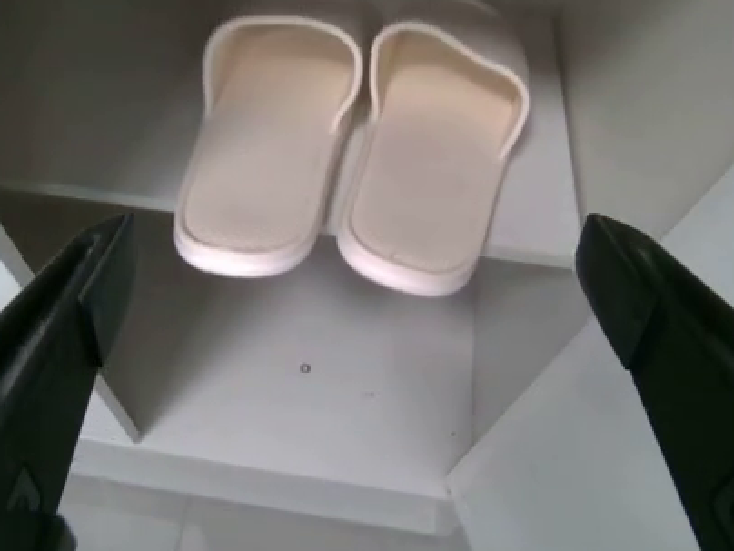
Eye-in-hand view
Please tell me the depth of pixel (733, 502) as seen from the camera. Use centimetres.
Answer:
9.0 cm
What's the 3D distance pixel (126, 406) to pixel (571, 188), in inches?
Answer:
14.7 in
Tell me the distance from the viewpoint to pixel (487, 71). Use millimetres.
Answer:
333 mm
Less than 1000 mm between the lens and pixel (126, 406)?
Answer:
yes
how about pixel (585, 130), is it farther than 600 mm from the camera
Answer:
no
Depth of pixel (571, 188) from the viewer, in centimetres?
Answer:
33.5 cm
